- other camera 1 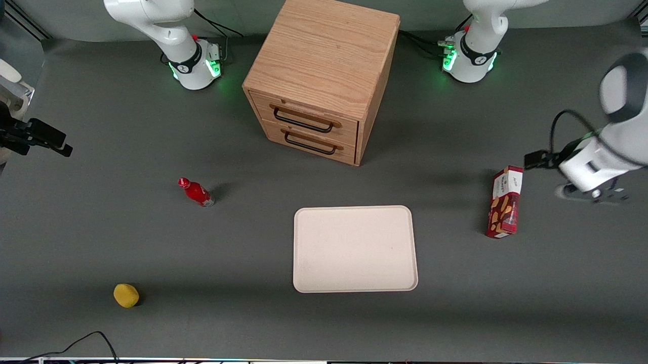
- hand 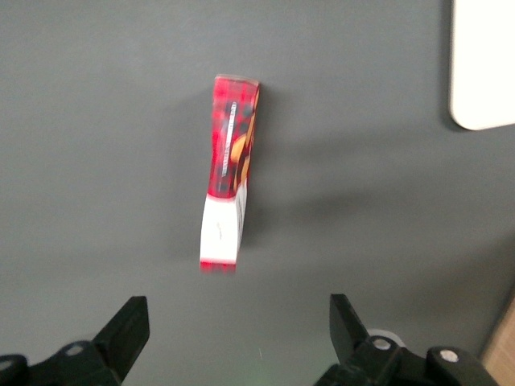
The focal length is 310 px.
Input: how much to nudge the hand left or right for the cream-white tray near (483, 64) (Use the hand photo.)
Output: Right by 289 mm.
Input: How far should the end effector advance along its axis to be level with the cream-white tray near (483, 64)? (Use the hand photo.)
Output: Roughly 250 mm.
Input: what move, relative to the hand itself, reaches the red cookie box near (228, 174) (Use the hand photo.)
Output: Left by 20 mm / up by 47 mm / forward by 185 mm.
